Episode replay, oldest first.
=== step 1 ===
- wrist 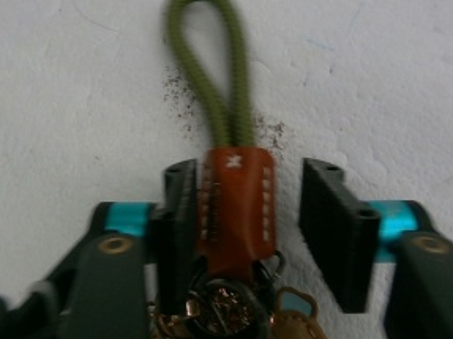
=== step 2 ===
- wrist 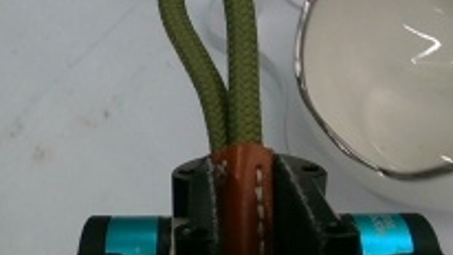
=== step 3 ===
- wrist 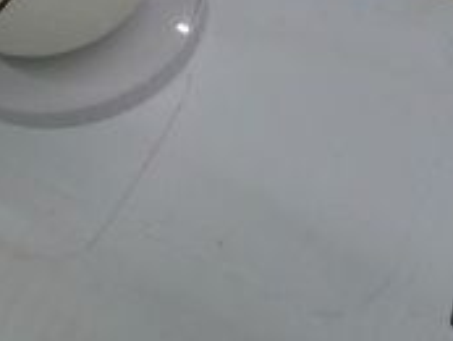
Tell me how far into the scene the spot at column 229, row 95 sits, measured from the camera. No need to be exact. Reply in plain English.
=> Seen from the camera, the spot at column 229, row 95 lies at a depth of 32 cm.
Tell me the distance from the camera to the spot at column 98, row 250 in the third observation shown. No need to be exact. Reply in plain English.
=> Along the camera's viewing axis, the spot at column 98, row 250 in the third observation shown is 27 cm out.
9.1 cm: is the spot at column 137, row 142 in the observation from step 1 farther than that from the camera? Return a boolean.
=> True
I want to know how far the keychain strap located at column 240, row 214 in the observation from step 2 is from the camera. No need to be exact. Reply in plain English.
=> Looking through the camera, the keychain strap located at column 240, row 214 in the observation from step 2 is about 10 cm away.
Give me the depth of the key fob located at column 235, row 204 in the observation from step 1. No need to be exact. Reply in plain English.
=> From where the picture was taken, the key fob located at column 235, row 204 in the observation from step 1 is about 9 cm away.
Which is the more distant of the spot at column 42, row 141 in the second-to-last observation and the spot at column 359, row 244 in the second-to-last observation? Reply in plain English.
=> As for the spot at column 42, row 141 in the second-to-last observation and the spot at column 359, row 244 in the second-to-last observation, the farther away is the spot at column 42, row 141 in the second-to-last observation.
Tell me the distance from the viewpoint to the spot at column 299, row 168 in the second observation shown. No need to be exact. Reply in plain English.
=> The z-distance from the camera to the spot at column 299, row 168 in the second observation shown is 10 cm.
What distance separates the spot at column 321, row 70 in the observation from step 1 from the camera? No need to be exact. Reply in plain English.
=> Along the camera's viewing axis, the spot at column 321, row 70 in the observation from step 1 is 12 cm out.
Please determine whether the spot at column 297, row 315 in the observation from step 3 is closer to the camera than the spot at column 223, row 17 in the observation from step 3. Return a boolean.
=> True
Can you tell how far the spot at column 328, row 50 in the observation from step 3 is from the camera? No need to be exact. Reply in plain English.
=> Looking through the camera, the spot at column 328, row 50 in the observation from step 3 is about 33 cm away.
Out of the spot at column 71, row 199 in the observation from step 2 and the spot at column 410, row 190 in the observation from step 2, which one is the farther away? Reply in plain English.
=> Comparing how far the spot at column 71, row 199 in the observation from step 2 and the spot at column 410, row 190 in the observation from step 2 are from the camera, the farther is the spot at column 71, row 199 in the observation from step 2.
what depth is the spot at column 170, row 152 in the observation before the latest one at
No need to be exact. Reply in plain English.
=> The spot at column 170, row 152 in the observation before the latest one sits 31 cm from the camera.
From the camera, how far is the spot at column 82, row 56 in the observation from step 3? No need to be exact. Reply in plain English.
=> Measured from the camera, the spot at column 82, row 56 in the observation from step 3 is 32 cm away.
